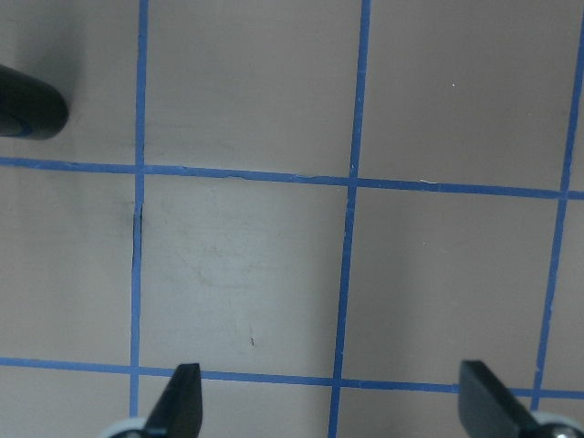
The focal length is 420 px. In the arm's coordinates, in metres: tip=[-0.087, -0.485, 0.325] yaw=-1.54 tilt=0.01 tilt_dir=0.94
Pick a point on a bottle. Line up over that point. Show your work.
Bottle: pixel (33, 109)
Where the gripper would land: (308, 242)
Gap right in the image ~ -0.272 m
Gap up in the image ~ 0.145 m
Image right, in the arm's axes = (cos(yaw), sin(yaw)) = (cos(-1.54), sin(-1.54)) = (0.031, -1.000)
Image up, in the arm's axes = (-sin(yaw), cos(yaw)) = (1.000, 0.031)
Move = gap right * image right + gap up * image up = -0.272 * (0.031, -1.000) + 0.145 * (1.000, 0.031) = (0.137, 0.276) m
New position = tip + move = (-0.087, -0.485) + (0.137, 0.276) = (0.050, -0.209) m
Distance to move = sqrt(0.137**2 + 0.276**2) = 0.308 m
Lined up already (within 0.02 m)? 0.308 >= 0.02, so no
